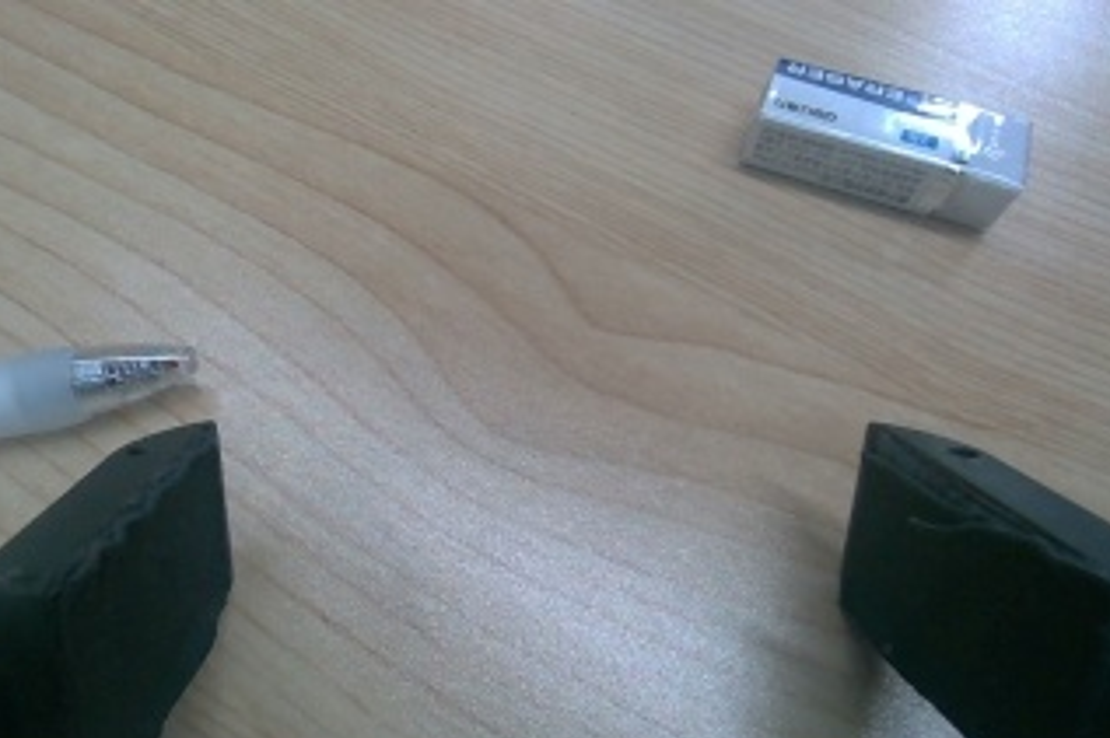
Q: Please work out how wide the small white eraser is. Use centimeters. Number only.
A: 1.9
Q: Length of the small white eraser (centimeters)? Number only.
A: 4.3
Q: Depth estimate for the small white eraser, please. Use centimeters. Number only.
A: 12.4
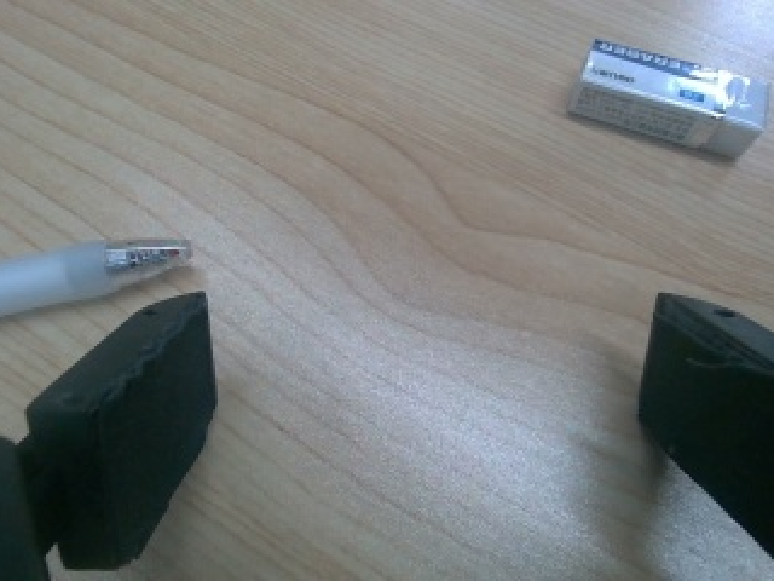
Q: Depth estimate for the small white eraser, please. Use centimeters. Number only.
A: 12.5
